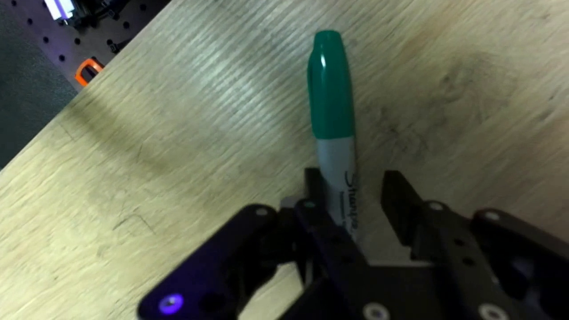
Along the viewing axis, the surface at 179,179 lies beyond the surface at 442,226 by 8.4 centimetres.
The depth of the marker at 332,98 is 16.1 centimetres.
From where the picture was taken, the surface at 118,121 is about 18.9 centimetres away.
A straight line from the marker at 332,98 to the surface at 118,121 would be 12.4 centimetres long.
